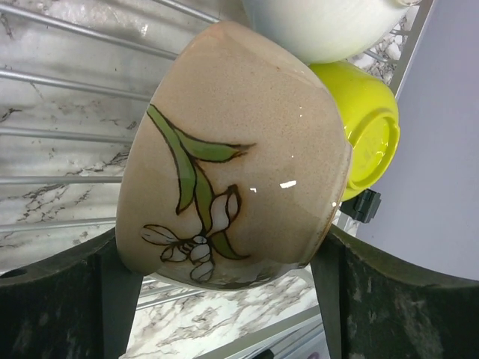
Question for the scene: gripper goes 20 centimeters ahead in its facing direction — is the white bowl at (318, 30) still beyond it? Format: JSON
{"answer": false}
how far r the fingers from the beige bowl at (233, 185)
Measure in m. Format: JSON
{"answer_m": 0.064}
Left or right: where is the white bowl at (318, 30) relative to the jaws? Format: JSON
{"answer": "right"}
